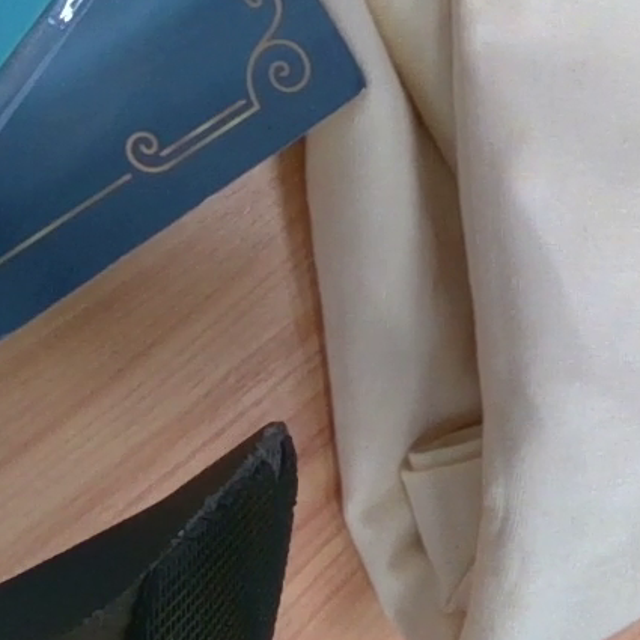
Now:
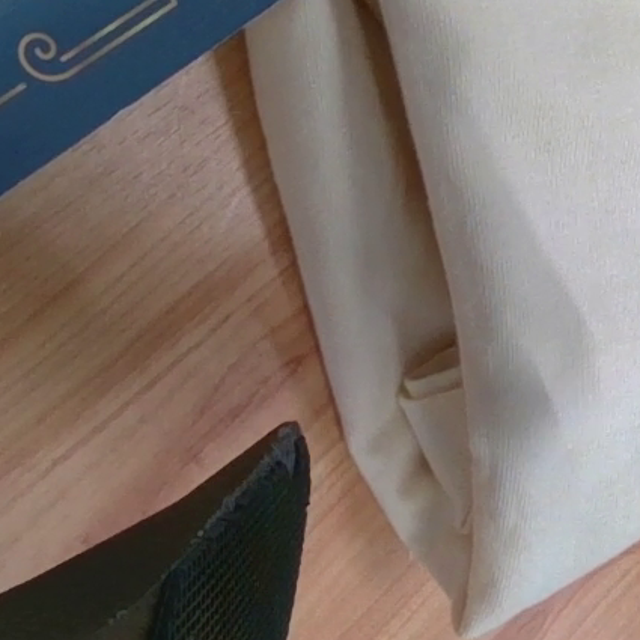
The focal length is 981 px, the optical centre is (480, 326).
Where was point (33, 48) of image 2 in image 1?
[139, 145]
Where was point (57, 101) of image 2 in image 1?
[156, 189]
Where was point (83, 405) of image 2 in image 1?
[157, 452]
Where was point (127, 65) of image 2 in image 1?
[215, 159]
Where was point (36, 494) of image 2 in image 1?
hidden
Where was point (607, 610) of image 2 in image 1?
out of view
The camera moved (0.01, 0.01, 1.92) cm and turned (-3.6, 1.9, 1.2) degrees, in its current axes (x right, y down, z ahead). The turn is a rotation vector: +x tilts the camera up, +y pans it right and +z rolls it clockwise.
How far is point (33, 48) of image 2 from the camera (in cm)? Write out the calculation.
Same point in image 1: (139, 145)
Lens distortion: small
With the camera's turn undone = (139, 145) rotated by (3.6, -1.9, -1.2) degrees = (93, 86)
Shift in x = 93 - 33 = 60 px
Pixels from centre = 93 - 480 = -387 px
Depth = (focal length · move right - pixels from centre · move ahead) / shift = (981 · 0.01 - (-387) · 1.92) / 60 = (9.81 - (-743.04)) / 60 = 752.85 / 60 = 12.5 cm
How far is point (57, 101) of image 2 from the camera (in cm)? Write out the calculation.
Same point in image 1: (156, 189)
Lens distortion: small
With the camera's turn undone = (156, 189) rotated by (3.6, -1.9, -1.2) degrees = (112, 131)
Shift in x = 112 - 57 = 55 px
Pixels from centre = 112 - 480 = -368 px
Depth = (focal length · move right - pixels from centre · move ahead) / shift = (981 · 0.01 - (-368) · 1.92) / 55 = (9.81 - (-706.56)) / 55 = 716.37 / 55 = 13.0 cm
